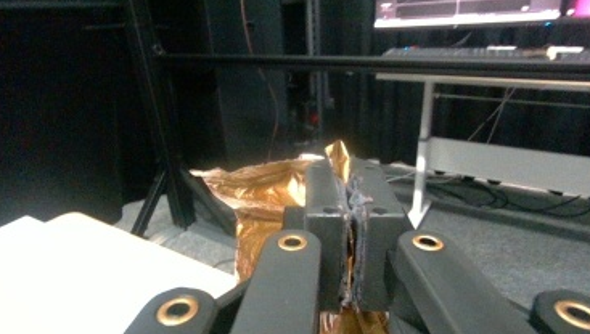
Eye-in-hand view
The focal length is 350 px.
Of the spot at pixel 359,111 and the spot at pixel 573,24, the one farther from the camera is the spot at pixel 359,111.
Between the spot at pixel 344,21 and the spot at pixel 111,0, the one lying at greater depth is the spot at pixel 344,21.
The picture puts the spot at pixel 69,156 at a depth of 128 centimeters.
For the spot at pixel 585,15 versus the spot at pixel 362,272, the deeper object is the spot at pixel 585,15.
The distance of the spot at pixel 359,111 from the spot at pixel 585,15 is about 112 centimeters.
